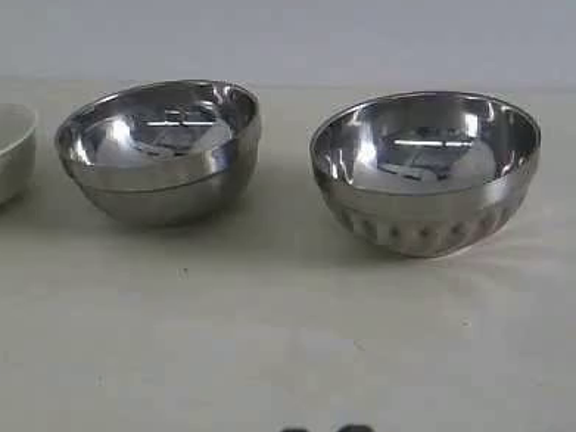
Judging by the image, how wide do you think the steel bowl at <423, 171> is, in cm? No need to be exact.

About 12cm.

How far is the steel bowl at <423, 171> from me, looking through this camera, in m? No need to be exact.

About 0.47m.

